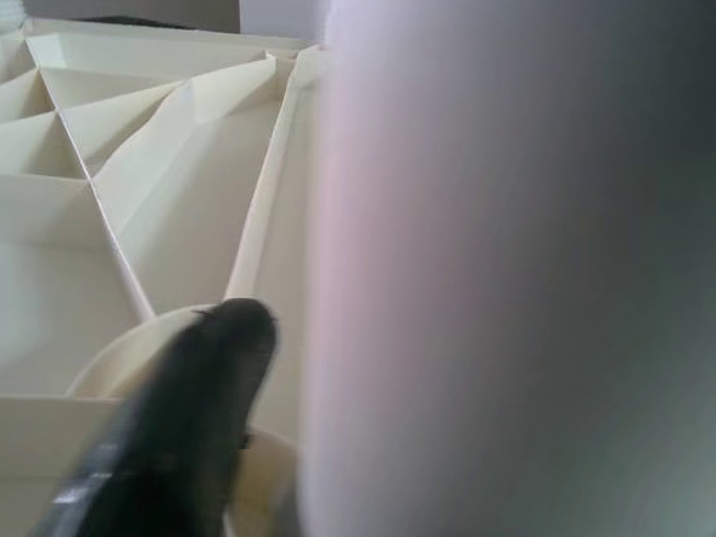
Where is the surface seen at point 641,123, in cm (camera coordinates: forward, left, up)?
(6.8, -3.8, 2.0)

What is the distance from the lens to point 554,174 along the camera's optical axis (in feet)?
0.240

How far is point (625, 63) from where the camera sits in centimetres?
6.7

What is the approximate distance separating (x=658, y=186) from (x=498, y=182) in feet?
0.070

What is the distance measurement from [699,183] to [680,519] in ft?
0.143

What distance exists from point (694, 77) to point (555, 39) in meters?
0.018

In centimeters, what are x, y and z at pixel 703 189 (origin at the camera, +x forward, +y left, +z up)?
(6.9, -4.7, 1.1)

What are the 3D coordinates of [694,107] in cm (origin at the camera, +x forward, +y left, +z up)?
(6.6, -4.4, 2.1)

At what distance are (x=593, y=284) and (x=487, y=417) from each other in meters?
0.021

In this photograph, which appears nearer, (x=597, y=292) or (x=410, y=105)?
(x=597, y=292)

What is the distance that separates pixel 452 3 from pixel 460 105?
0.051ft

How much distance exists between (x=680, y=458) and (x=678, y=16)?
0.056 meters

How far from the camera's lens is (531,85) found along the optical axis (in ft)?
0.237

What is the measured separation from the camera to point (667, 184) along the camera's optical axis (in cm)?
7.0

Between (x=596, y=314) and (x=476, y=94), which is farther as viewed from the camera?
(x=476, y=94)

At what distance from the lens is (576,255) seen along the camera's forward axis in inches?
2.90

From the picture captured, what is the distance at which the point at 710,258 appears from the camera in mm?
72

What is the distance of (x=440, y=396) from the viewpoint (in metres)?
0.064

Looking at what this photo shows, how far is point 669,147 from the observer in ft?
0.224

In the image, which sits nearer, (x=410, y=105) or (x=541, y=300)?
(x=541, y=300)

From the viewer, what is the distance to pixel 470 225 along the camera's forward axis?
0.262 feet
